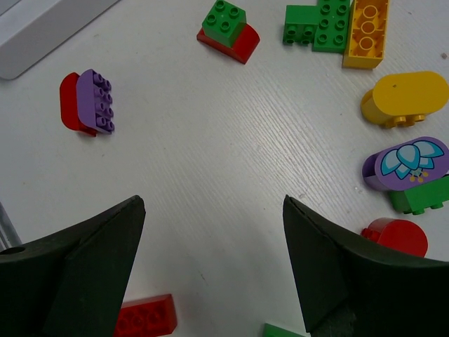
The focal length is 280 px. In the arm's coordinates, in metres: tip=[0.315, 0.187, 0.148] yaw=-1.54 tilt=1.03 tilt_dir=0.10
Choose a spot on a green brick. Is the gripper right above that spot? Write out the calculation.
Green brick: pixel (225, 21)
Going straight down, the gripper lands at: (233, 207)
Error right in the picture ≈ -0.005 m
Error up in the picture ≈ 0.173 m
Picture right, in the arm's axes = (cos(yaw), sin(yaw)) = (cos(-1.54), sin(-1.54)) = (0.031, -1.000)
Picture up, in the arm's axes = (-sin(yaw), cos(yaw)) = (1.000, 0.031)
Move = error right * picture right + error up * picture up = -0.005 * (0.031, -1.000) + 0.173 * (1.000, 0.031) = (0.173, 0.010) m
New position = tip + move = (0.315, 0.187) + (0.173, 0.010) = (0.488, 0.197) m
Length of the move = sqrt(0.173^2 + 0.010^2) = 0.173 m
Lined up (within 0.02 m)? 0.173 >= 0.02, so no
